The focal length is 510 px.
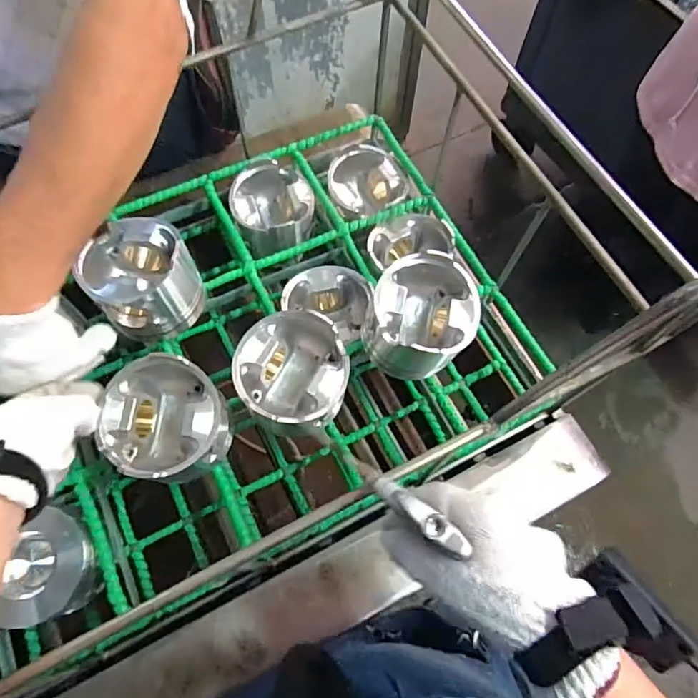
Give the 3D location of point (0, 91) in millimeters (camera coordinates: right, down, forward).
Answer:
(-363, -269, 530)

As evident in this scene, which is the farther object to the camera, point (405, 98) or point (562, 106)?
point (405, 98)

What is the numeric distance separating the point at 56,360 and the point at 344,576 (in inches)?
14.58

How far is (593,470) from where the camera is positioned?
2.041ft

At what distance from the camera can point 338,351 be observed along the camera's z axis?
51.3 centimetres

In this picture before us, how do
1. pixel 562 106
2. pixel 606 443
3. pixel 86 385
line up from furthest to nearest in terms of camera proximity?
1. pixel 606 443
2. pixel 562 106
3. pixel 86 385

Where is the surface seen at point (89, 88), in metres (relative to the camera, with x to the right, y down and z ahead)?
(-0.183, -0.184, 0.358)

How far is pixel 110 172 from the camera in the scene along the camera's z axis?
1.284 ft

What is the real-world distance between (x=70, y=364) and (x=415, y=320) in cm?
35.0

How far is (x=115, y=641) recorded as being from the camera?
0.558 metres

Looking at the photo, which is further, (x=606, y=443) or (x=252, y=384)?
(x=606, y=443)

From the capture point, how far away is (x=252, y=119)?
52.00 inches

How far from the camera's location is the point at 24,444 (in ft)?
1.237

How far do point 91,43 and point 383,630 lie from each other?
0.628 m

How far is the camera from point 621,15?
1033mm

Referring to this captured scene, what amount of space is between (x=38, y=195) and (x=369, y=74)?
3.998ft

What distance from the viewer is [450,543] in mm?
309

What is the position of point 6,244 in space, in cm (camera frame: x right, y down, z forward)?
(-25.1, -7.6, 37.2)

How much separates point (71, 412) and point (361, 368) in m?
0.348

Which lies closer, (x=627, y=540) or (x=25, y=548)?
(x=25, y=548)

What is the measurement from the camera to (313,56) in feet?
4.146

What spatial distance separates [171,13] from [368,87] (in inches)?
45.15

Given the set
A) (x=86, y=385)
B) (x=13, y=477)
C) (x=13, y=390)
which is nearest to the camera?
(x=13, y=477)
